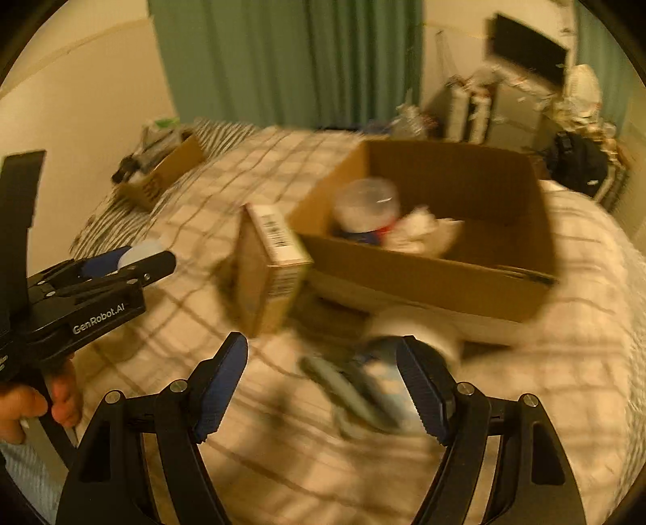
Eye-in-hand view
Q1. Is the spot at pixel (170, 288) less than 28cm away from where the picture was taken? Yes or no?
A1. yes

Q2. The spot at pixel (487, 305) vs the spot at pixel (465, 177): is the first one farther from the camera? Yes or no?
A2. no

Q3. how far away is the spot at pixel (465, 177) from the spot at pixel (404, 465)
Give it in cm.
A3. 29.9cm

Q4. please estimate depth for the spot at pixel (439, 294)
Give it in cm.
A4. 15.7cm

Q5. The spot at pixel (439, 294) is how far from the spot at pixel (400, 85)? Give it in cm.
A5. 224.0cm

